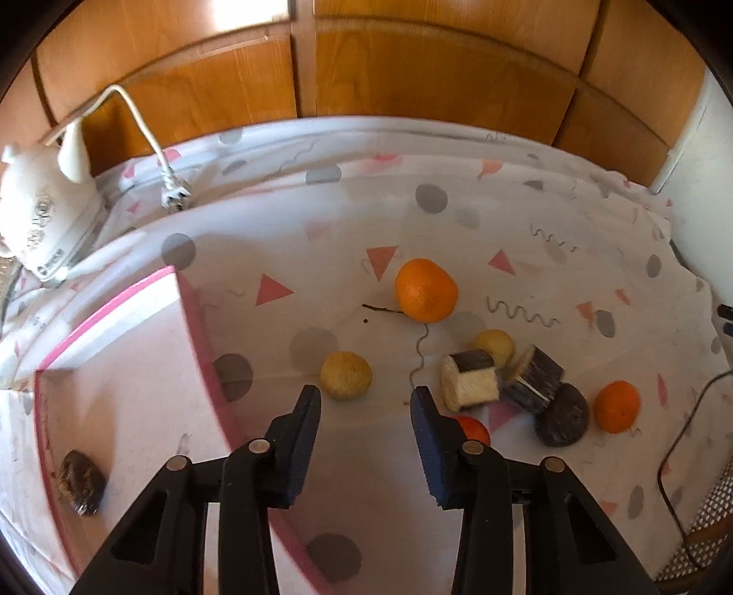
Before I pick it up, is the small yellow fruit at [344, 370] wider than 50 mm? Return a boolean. false
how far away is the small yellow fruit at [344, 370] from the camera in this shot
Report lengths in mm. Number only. 143
